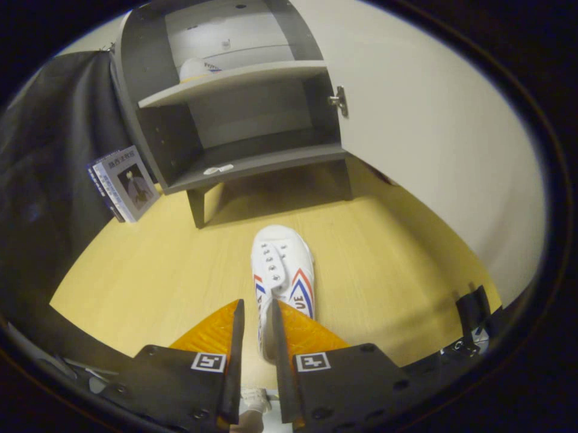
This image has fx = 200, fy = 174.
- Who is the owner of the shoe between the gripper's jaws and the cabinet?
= The photo does not show who owns the shoe.
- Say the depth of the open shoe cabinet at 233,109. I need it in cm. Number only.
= 48.7
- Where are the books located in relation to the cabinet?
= Next to it, on the left
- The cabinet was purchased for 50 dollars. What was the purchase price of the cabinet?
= The cabinet was purchased for 50 dollars.
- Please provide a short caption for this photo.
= Gripper approaching a sneaker near a cabinet
